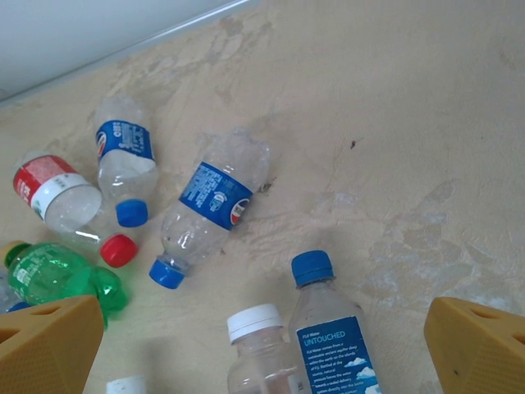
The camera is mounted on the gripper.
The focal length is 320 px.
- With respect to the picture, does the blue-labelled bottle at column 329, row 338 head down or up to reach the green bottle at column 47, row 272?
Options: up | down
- up
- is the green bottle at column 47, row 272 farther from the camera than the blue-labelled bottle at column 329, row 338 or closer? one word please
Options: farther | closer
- farther
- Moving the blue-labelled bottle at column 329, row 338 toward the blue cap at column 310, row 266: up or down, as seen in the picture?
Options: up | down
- up
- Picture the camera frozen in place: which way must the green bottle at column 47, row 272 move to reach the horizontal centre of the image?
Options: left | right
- right
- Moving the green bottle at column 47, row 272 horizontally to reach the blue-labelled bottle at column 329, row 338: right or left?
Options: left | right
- right
